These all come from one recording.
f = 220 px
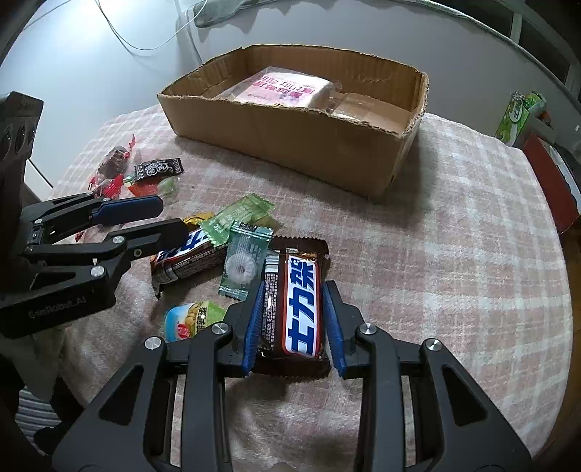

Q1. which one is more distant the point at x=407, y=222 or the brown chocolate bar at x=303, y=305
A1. point at x=407, y=222

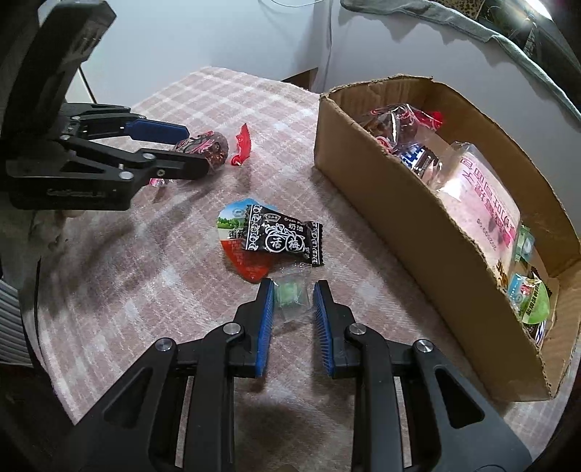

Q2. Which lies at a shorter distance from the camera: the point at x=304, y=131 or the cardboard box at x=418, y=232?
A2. cardboard box at x=418, y=232

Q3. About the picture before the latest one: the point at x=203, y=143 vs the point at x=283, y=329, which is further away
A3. point at x=203, y=143

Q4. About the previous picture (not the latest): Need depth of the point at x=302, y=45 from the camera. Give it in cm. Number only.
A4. 21.8

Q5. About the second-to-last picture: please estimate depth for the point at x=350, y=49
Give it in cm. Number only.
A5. 46.5

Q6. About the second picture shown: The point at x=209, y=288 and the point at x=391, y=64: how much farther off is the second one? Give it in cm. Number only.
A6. 30.9

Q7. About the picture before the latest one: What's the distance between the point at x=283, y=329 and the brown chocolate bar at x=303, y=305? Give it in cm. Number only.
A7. 1.5

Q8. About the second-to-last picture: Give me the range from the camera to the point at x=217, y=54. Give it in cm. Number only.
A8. 54.7

